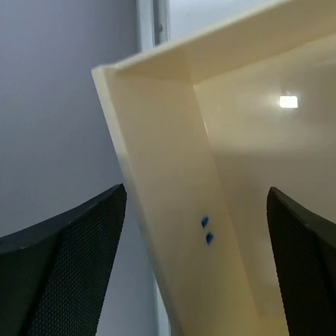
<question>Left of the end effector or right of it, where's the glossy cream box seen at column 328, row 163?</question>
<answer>right</answer>
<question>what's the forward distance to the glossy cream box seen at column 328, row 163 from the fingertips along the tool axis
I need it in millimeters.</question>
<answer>around 10 millimeters</answer>
